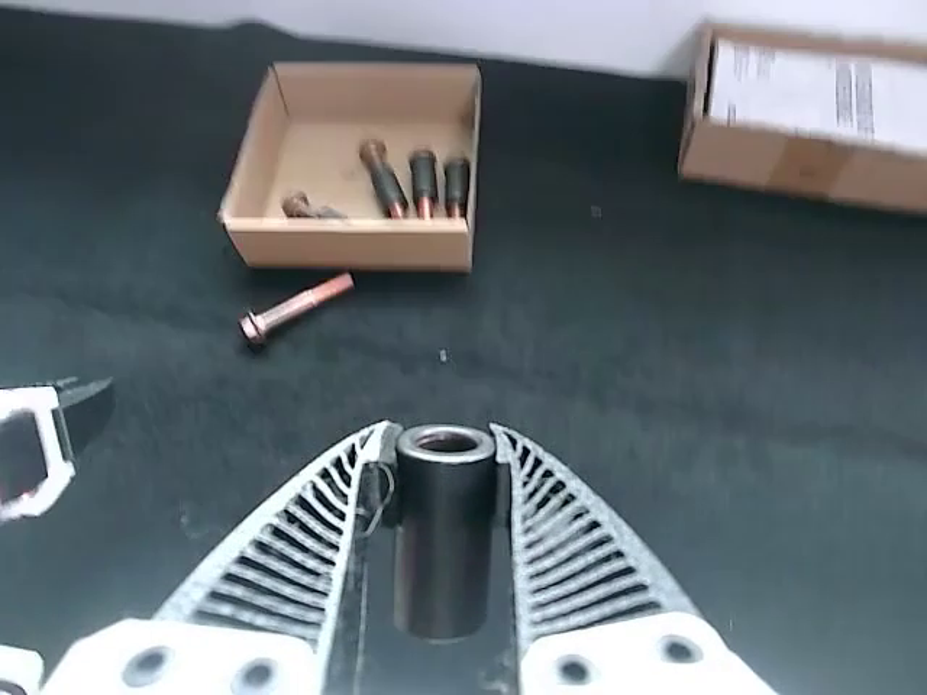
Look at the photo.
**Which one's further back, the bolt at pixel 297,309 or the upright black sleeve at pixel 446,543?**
My answer is the bolt.

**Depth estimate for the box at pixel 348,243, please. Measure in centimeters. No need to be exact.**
Depth: 42 cm.

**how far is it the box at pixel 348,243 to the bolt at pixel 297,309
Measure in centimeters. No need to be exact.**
About 5 cm.

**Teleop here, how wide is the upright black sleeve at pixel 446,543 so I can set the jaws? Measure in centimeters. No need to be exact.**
2 cm wide.

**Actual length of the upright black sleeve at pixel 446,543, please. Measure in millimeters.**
Best guess, 41 mm.

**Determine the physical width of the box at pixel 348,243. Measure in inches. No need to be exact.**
It measures about 7 in.

